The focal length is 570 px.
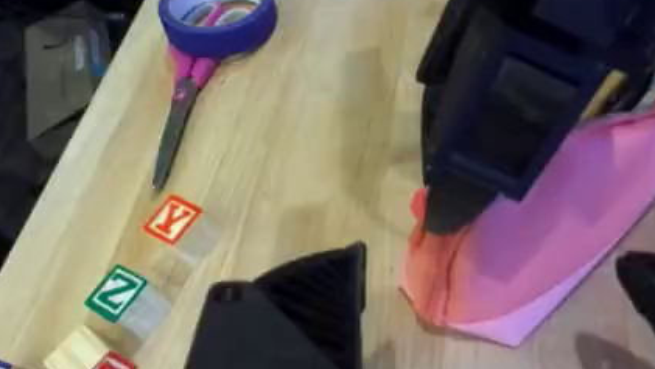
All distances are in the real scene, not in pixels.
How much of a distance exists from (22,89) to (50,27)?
0.816ft

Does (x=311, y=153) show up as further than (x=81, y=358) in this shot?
Yes

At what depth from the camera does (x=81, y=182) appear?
0.450 meters

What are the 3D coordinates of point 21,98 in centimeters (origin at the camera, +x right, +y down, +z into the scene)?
(-109.6, -30.4, 213.8)

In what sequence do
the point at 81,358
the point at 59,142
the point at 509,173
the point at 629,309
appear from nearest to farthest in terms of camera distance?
1. the point at 509,173
2. the point at 629,309
3. the point at 81,358
4. the point at 59,142

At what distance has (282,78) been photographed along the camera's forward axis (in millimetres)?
461

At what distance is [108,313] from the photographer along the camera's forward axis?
0.330 meters

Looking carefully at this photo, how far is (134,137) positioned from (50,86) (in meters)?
1.686

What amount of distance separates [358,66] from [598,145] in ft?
0.762

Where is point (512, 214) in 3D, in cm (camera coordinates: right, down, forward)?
(8.4, 1.3, 25.2)

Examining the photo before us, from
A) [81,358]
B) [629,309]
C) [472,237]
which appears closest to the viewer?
[472,237]

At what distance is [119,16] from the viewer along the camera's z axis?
226.2cm

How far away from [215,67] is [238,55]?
0.023 m

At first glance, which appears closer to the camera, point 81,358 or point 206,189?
point 81,358

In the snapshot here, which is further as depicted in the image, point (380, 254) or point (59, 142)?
point (59, 142)

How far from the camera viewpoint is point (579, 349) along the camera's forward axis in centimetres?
27.6

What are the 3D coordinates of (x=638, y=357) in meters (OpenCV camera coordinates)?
(0.154, 0.085, 0.266)

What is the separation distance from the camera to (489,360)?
0.936 feet

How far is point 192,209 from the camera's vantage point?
1.184 ft

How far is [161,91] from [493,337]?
34.6 cm

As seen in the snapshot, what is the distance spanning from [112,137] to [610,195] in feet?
1.230

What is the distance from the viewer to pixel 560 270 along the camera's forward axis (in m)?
0.271

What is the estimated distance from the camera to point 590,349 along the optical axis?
27.5cm
